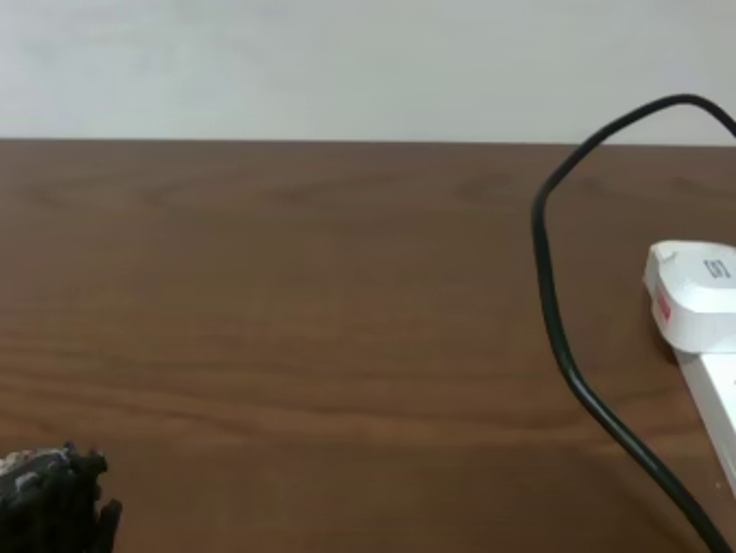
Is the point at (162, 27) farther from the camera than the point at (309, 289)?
Yes.

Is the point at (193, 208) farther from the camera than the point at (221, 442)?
Yes.

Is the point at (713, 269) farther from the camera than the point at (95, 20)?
No.

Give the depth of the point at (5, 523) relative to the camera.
Around 8.0cm.

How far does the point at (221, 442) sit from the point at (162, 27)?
Around 39.2cm.

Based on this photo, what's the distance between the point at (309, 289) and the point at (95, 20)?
Around 32.9cm.

